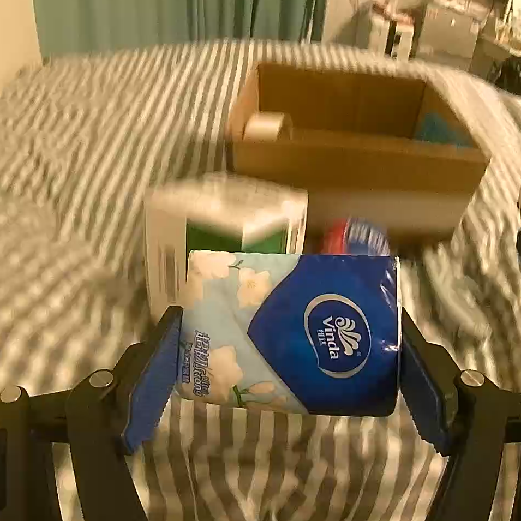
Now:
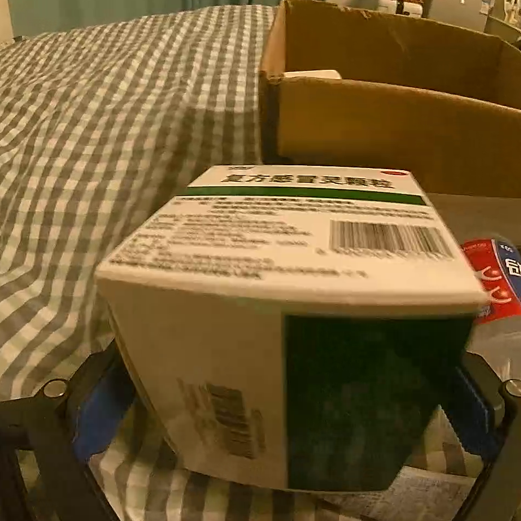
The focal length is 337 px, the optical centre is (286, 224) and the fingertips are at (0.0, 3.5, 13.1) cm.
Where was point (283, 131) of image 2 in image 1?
[237, 166]
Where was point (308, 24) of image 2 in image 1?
[273, 83]
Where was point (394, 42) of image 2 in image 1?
[339, 92]
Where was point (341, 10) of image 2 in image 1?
[301, 70]
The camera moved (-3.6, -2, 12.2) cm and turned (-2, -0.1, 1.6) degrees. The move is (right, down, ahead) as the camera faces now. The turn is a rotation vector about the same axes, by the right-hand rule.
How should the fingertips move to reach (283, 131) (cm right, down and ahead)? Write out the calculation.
Match in image 1: (237, 166)
Lens distortion: small
Without the rotation = (237, 166) rotated by (2, 0.1, -1.6) degrees = (236, 155)
Parallax in x = 236 − 283 = -47 px
Pixels from centre = 236 − 286 = -50 px
Depth = (focal length × move right − pixels from centre × move ahead) / parallax = (337 × (-3.6) − (-50) × 12.2) / (-47) = (-1213.2 − (-610)) / (-47) = -603.2 / (-47) = 12.8 cm
Right of the camera = (x − centre x) × depth / focal length = (283 − 286) × 12.8 / 337 = -0.1 cm
Down from the camera = (y − centre y) × depth / focal length = (131 − 224) × 12.8 / 337 = -3.5 cm
From the fingertips = (right, down, depth) − fingertips = (-0.1, -3.5, 12.8) − (0.0, 3.5, 13.1) = (-0.1, -7.0, -0.3) cm
Between the fingers? no
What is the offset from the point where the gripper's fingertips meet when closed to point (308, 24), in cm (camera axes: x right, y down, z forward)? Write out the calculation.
Match in image 1: (273, 83)
Lens distortion: too large to triangulate
Estimated depth ≈ 24.4 cm
Right of the camera ≈ 1.9 cm
Down from the camera ≈ -16.6 cm
From the fingertips = (right, down, depth) − fingertips = (1.9, -16.6, 24.4) − (0.0, 3.5, 13.1) = (1.9, -20.1, 11.3) cm
Between the fingers? no
